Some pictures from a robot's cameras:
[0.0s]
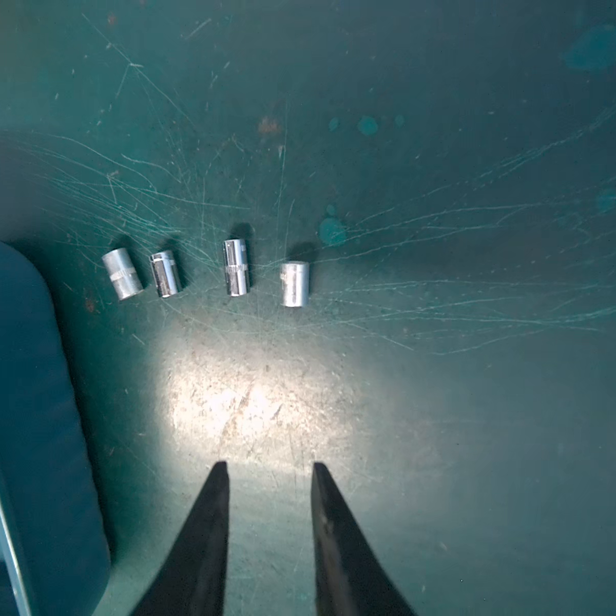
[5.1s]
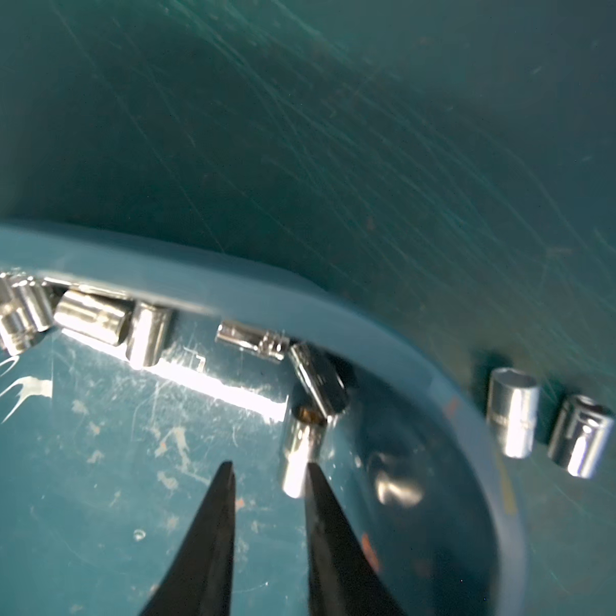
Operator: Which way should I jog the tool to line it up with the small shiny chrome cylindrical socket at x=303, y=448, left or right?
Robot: right
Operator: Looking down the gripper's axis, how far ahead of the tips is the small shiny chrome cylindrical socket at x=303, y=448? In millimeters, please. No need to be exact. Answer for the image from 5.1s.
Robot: 17
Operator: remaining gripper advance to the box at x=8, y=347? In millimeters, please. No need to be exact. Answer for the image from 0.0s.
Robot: 69
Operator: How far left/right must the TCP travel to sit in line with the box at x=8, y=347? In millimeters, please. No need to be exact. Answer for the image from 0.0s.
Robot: left by 116
